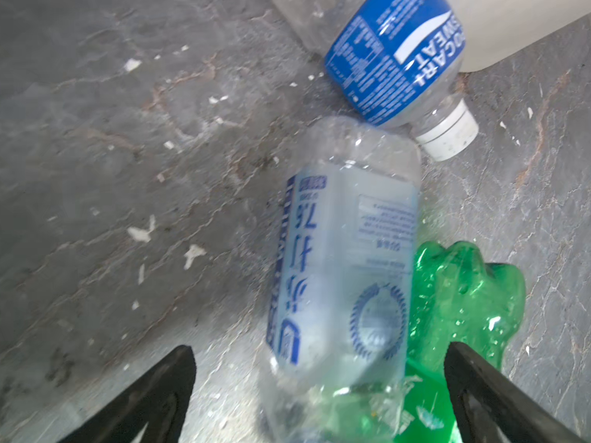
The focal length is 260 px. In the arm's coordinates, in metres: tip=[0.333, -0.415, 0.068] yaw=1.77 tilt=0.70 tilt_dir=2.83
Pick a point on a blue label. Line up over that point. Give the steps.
Blue label: at (400, 42)
Spot straight below the gripper: (319, 363)
Offset right in the picture ≈ 0.037 m
Offset up in the picture ≈ 0.125 m
Picture right, in the arm's axes = (cos(yaw), sin(yaw)) = (cos(1.77), sin(1.77)) = (-0.198, 0.980)
Picture up, in the arm's axes = (-sin(yaw), cos(yaw)) = (-0.980, -0.198)
Move = offset right × picture right + offset up × picture up = 0.037 × (-0.198, 0.980) + 0.125 × (-0.980, -0.198) = (-0.130, 0.012) m
Target = tip + move = (0.333, -0.415) + (-0.130, 0.012) = (0.203, -0.403) m
Distance to move = √((-0.130)² + 0.012²) = 0.131 m
Lined up already (within 0.02 m)? 0.131 ≥ 0.02, so no
